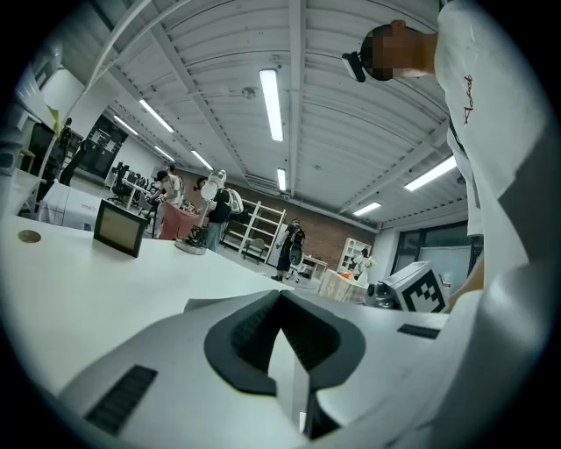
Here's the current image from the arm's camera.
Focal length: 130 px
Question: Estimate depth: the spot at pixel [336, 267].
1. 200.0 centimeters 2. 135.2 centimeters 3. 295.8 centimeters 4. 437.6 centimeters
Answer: 4. 437.6 centimeters

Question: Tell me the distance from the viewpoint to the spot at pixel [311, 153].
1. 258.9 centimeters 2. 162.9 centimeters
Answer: 1. 258.9 centimeters

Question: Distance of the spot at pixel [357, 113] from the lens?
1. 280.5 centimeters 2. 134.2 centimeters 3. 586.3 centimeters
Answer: 2. 134.2 centimeters

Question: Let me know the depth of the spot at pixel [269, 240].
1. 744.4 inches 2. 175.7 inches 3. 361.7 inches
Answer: 2. 175.7 inches

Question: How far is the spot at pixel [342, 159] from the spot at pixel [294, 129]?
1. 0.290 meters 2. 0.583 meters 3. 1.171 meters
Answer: 3. 1.171 meters

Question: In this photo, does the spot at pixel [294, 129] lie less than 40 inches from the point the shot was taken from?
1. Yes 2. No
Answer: 2. No

